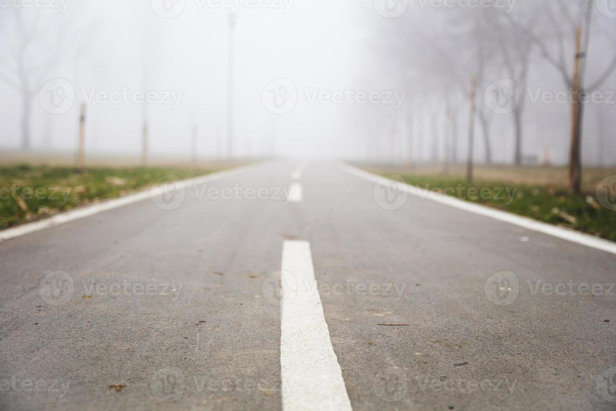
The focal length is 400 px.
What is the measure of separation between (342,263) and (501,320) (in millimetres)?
1507

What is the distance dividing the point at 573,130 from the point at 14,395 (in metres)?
11.0

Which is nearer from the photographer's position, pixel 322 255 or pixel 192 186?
pixel 322 255

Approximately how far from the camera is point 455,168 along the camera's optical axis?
2333 cm

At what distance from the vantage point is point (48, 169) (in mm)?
11734

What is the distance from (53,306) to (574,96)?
10375mm

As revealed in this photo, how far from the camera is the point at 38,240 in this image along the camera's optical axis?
13.9ft

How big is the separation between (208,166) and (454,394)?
23351mm

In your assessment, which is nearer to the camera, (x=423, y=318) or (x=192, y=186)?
(x=423, y=318)

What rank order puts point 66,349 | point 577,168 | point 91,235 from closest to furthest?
point 66,349 < point 91,235 < point 577,168

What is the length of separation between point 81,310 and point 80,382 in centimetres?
90

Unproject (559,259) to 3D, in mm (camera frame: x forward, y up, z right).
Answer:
(3914, -521, 2433)

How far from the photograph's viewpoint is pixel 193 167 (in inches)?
797

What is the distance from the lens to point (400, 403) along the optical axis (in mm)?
1554

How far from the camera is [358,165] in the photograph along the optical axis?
32.2 meters

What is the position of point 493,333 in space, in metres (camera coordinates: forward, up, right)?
(2.21, -0.70, 1.01)

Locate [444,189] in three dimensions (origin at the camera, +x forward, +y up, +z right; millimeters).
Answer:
(10797, 431, 3644)

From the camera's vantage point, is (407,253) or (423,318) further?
(407,253)

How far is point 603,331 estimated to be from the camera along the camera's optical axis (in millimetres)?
2264

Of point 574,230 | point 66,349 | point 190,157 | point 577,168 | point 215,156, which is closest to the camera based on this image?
point 66,349

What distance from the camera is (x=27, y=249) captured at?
12.7 ft

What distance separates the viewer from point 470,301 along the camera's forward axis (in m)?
2.73

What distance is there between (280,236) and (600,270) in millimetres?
3156
